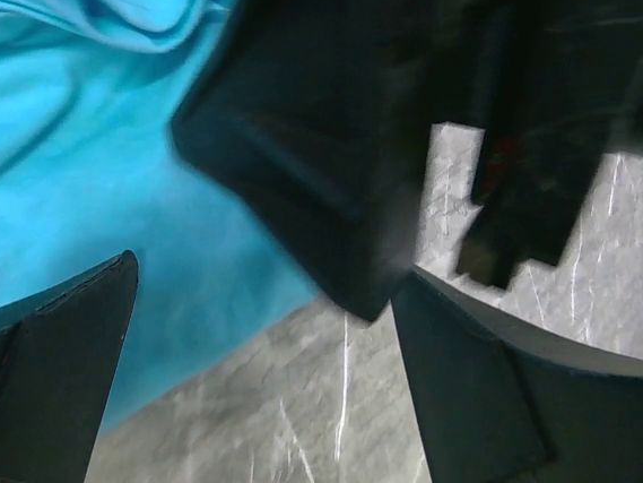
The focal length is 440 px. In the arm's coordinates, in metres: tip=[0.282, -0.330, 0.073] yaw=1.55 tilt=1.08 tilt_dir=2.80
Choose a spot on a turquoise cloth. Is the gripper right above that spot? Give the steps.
Turquoise cloth: pixel (63, 48)
Going straight down, the gripper lands at: (262, 266)
Offset right in the picture: about -0.063 m
Offset up in the picture: about 0.073 m
Picture right, in the arm's axes = (cos(yaw), sin(yaw)) = (cos(1.55), sin(1.55)) = (0.021, 1.000)
Picture up, in the arm's axes = (-sin(yaw), cos(yaw)) = (-1.000, 0.021)
Move = offset right * picture right + offset up * picture up = -0.063 * (0.021, 1.000) + 0.073 * (-1.000, 0.021) = (-0.074, -0.061) m
Target = tip + move = (0.282, -0.330) + (-0.074, -0.061) = (0.208, -0.391) m
Distance to move = sqrt((-0.074)^2 + (-0.061)^2) = 0.096 m
Lined up (within 0.02 m)? 0.096 >= 0.02, so no
